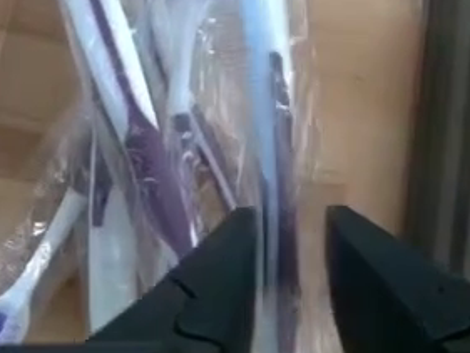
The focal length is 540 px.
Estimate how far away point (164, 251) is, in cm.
13.9
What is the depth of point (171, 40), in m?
0.148
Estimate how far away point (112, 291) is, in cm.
14.7
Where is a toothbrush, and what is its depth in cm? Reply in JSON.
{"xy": [92, 9], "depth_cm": 14.0}
